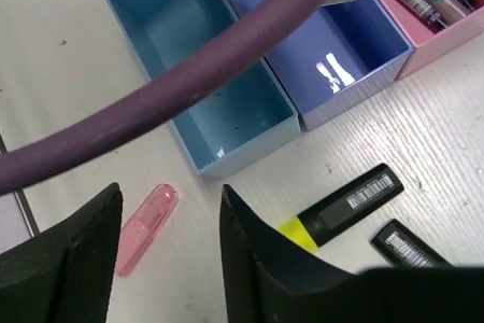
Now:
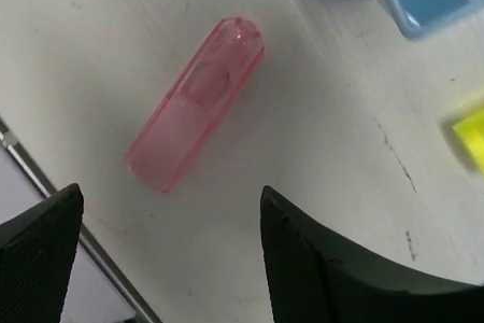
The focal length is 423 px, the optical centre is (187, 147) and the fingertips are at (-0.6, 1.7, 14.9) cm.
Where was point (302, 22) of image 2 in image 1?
[195, 188]
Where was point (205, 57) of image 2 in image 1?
[150, 200]
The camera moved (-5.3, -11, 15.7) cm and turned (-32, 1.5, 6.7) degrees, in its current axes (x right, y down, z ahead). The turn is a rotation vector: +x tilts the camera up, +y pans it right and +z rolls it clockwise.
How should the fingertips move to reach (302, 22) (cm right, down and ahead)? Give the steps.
Match in image 1: (195, 188)
Lens distortion: small
With the camera's turn undone = (195, 188) rotated by (32, -1.5, -6.7) degrees = (174, -64)
Shift in x = 174 − 302 = -128 px
Pixels from centre = 174 − 187 = -13 px
Depth = (focal length × move right − pixels from centre × move ahead) ÷ shift = (423 × (-5.3) − (-13) × 15.7) ÷ (-128) = (-2241.9 − (-204.1)) ÷ (-128) = -2037.8 ÷ (-128) = 15.9 cm
Right of the camera = (x − centre x) × depth ÷ focal length = (302 − 187) × 15.9 ÷ 423 = 4.3 cm
Down from the camera = (y − centre y) × depth ÷ focal length = (22 − 147) × 15.9 ÷ 423 = -4.7 cm
From the fingertips = (right, down, depth) − fingertips = (4.3, -4.7, 15.9) − (-0.6, 1.7, 14.9) = (4.9, -6.4, 1.0) cm
Would the fingertips close on that exact spot? no
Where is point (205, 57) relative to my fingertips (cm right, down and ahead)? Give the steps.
Match in image 1: (150, 200)
Lens distortion: small
With the camera's turn undone = (150, 200) rotated by (32, -1.5, -6.7) degrees = (127, -43)
Shift in y = -43 − 57 = -100 px
Pixels from centre = -43 − 147 = -190 px
Depth = (focal length × move down − pixels from centre × move ahead) ÷ shift = (423 × (-11) − (-190) × 15.7) ÷ (-100) = (-4653 − (-2983)) ÷ (-100) = -1670 ÷ (-100) = 16.7 cm
Right of the camera = (x − centre x) × depth ÷ focal length = (205 − 187) × 16.7 ÷ 423 = 0.7 cm
Down from the camera = (y − centre y) × depth ÷ focal length = (57 − 147) × 16.7 ÷ 423 = -3.6 cm
From the fingertips = (right, down, depth) − fingertips = (0.7, -3.6, 16.7) − (-0.6, 1.7, 14.9) = (1.3, -5.3, 1.8) cm
Would the fingertips close on that exact spot? no
